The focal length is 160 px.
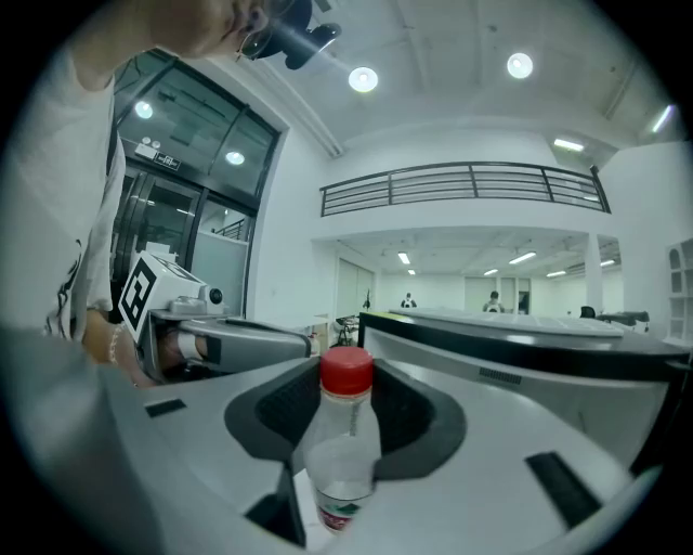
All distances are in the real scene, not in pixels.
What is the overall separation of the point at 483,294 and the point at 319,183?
22.697ft

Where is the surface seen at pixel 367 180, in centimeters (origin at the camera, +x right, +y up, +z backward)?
(38.9, 212.5, -316.8)

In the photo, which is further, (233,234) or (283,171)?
(283,171)

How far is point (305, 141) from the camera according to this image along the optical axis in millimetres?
3034

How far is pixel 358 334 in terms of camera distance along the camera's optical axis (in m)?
0.297

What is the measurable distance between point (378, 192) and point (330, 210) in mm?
1126

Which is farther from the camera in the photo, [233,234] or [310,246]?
[310,246]

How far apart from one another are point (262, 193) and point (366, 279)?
5.036 metres

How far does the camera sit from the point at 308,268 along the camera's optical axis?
3.443 metres

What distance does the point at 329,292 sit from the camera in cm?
421.9

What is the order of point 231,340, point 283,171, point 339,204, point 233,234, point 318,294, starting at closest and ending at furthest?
point 231,340 < point 233,234 < point 283,171 < point 339,204 < point 318,294

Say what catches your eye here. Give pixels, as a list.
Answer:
- bottle [344,433]
- fridge [521,336]

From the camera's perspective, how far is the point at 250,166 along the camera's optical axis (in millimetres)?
2338

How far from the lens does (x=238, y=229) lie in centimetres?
236.3

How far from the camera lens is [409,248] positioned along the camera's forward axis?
13.122 ft

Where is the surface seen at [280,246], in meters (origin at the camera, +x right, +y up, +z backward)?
(-1.219, 0.588, -2.747)

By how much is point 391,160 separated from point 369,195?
972mm

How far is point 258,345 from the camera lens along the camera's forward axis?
4.39 inches
